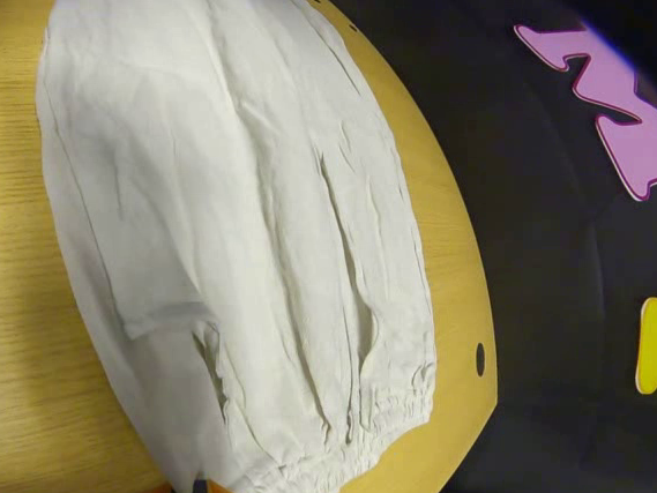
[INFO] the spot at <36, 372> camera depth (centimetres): 10
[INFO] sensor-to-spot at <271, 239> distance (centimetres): 21
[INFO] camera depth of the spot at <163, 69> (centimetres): 17
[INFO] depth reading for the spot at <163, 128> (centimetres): 16
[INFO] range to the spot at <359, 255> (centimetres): 29
